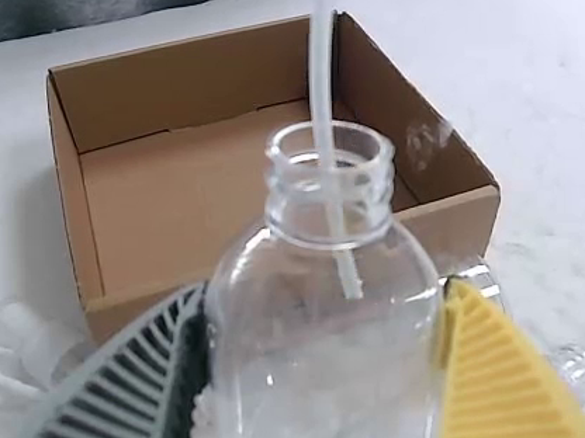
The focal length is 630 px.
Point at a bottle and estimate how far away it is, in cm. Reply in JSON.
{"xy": [325, 392], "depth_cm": 11.9}
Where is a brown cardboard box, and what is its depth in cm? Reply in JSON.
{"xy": [163, 127], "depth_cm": 41.6}
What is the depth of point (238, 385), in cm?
12.1
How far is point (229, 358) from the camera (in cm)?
11.9
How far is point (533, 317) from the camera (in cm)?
30.6
